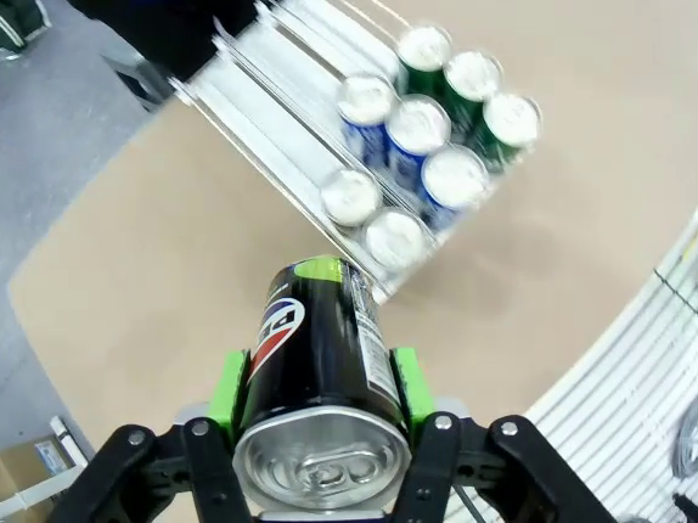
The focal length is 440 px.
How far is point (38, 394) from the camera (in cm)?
147.8
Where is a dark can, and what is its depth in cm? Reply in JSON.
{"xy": [322, 446], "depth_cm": 10.4}
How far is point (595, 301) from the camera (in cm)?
43.5
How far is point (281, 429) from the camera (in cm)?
10.2
